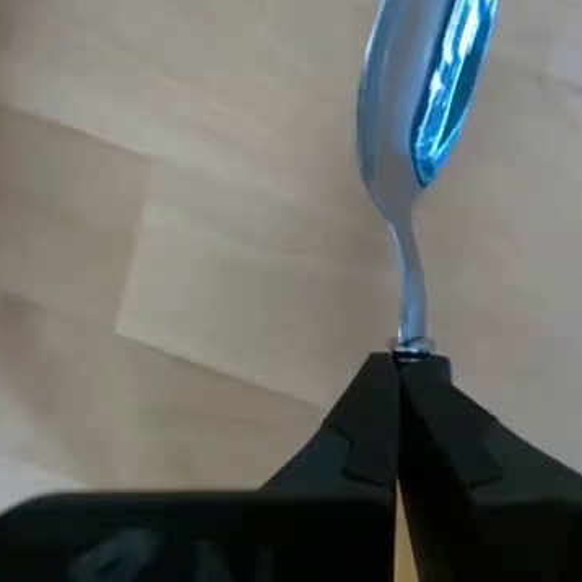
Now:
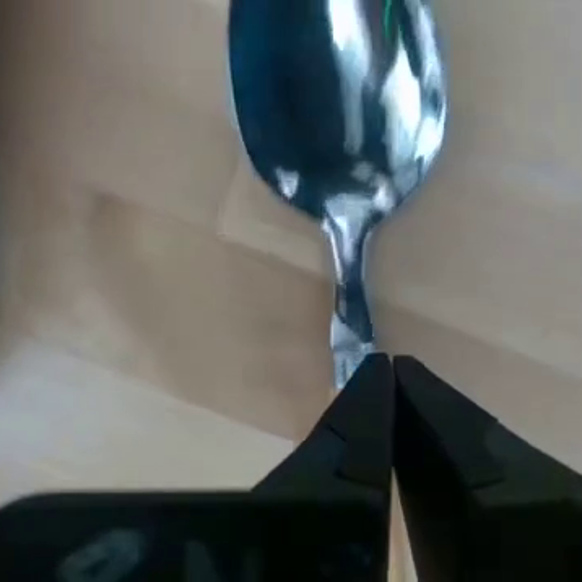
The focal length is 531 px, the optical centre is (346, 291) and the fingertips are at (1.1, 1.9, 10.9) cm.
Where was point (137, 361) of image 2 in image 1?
[47, 453]
